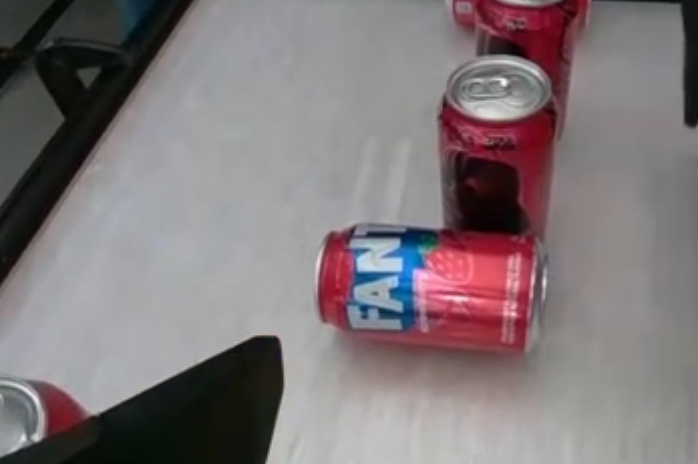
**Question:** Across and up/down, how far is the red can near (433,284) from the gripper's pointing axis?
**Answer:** Left: 1.9 cm / down: 7.7 cm.

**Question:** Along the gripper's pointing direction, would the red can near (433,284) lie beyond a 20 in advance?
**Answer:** No.

